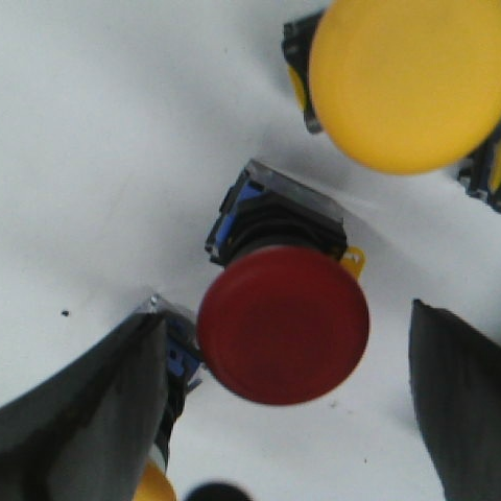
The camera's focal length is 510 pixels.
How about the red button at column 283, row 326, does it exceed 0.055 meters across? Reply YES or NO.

NO.

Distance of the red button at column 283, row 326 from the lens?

About 0.112 meters.

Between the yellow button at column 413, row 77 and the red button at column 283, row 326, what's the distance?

About 0.057 meters.

